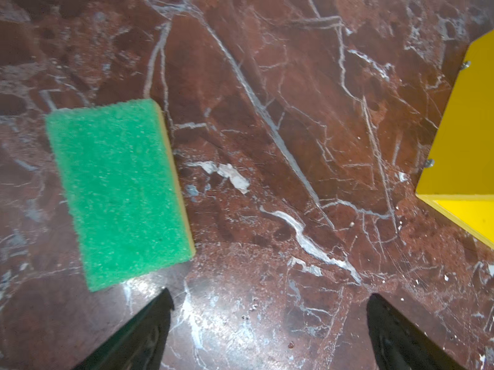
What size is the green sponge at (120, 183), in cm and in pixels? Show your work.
True span ≈ 11.4 cm
Opposite edges: (100, 107), (144, 273)
Apparent span = √((144 - 100)² + (273 - 107)²) = 172 px
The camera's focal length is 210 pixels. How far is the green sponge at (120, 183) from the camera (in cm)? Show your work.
Distance from the camera = focal length · true span / apparent span = 210 · 11.4 / 172 = 13.9 cm
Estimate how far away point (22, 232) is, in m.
0.150
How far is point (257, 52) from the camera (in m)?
0.198
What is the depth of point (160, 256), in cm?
15.4
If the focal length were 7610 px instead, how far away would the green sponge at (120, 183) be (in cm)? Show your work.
Distance from the camera = focal length · true span / apparent span = 7610 · 11.4 / 172 = 504.4 cm
